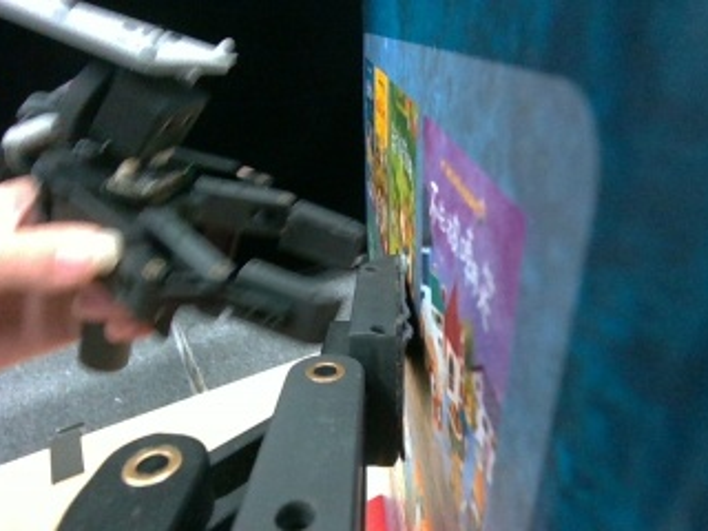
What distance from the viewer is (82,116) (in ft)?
0.618

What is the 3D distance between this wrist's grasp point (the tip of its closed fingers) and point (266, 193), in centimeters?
14.8

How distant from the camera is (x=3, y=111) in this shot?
98.5 centimetres

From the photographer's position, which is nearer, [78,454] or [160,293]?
[160,293]

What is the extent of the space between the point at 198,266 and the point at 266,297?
2.6 centimetres

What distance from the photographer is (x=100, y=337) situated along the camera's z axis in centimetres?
22.1

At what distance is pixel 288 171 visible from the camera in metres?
1.395

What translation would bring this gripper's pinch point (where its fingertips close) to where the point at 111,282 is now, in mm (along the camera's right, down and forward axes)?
(-100, -1, 58)

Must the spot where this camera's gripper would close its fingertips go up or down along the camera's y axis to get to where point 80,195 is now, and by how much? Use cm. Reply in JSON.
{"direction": "up", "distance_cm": 3.1}

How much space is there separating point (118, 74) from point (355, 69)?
4.105 ft

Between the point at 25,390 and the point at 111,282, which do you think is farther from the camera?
the point at 25,390

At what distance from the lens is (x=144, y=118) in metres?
0.197

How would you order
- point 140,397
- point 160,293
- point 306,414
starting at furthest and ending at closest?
point 140,397 > point 160,293 > point 306,414

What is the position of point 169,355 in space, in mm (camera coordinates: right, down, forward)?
(-556, 272, 1507)

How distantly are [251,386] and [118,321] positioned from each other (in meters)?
0.240

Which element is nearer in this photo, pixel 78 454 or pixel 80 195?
pixel 80 195

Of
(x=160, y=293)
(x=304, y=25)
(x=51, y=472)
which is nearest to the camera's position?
(x=160, y=293)

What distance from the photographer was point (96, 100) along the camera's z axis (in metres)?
0.188

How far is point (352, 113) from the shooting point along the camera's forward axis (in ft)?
4.633

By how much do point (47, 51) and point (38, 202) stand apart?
3.298 ft

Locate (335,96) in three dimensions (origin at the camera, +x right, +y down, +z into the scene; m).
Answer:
(-0.049, -0.475, 1.355)

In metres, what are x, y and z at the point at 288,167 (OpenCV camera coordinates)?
(-0.182, -0.281, 1.389)

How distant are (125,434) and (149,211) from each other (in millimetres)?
280

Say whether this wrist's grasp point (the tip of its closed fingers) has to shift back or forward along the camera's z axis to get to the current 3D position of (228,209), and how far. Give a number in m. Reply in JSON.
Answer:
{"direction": "forward", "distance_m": 0.121}

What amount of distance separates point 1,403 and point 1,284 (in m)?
1.489

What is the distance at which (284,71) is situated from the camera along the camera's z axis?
49.05 inches

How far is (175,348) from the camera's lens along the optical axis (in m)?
1.535
